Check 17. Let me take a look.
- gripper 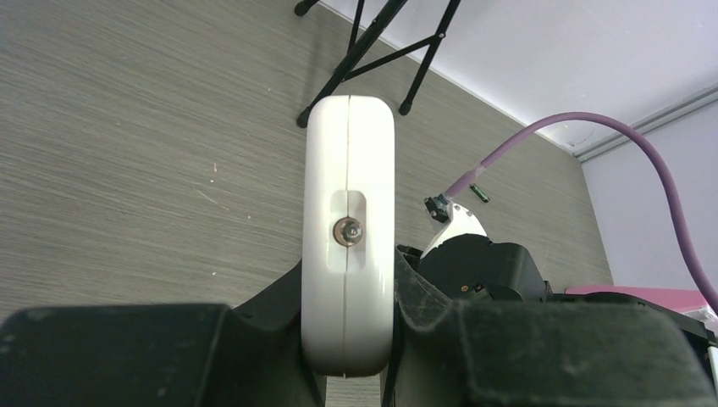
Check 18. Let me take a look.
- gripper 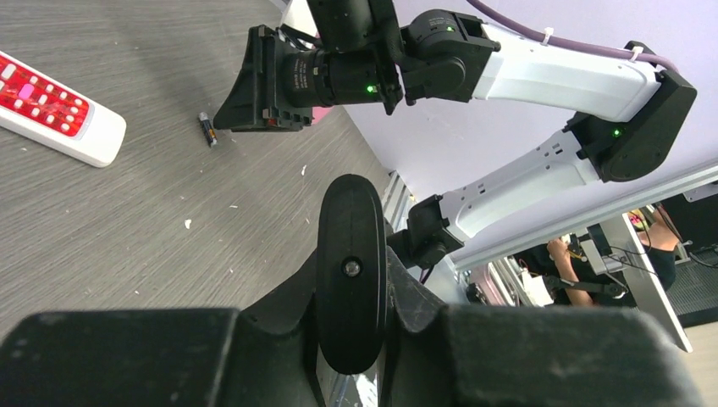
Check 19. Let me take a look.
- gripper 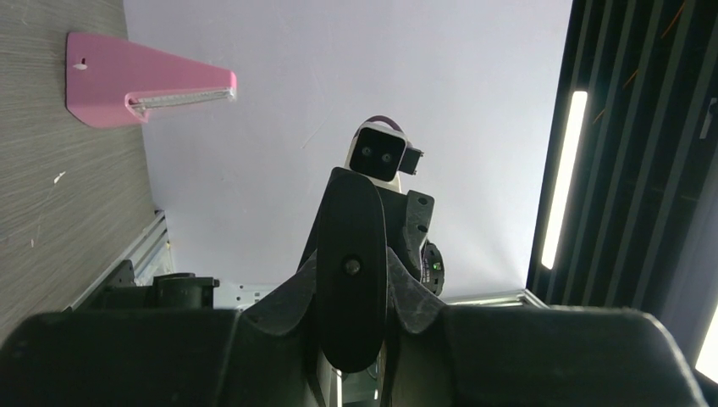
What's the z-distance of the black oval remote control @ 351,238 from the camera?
That's 3.1 inches.
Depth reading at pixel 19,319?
Close to 14.2 inches.
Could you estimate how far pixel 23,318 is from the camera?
14.4 inches.
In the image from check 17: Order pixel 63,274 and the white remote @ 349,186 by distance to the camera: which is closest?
The white remote @ 349,186 is closest.
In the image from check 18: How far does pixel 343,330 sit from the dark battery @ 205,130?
Somewhere around 15.8 inches.
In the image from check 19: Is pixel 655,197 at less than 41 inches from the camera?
no
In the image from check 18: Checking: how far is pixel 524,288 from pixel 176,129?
About 47.1 inches.
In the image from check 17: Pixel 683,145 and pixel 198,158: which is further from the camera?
Pixel 683,145, it's more distant.
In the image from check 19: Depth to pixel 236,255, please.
About 33.0 inches.
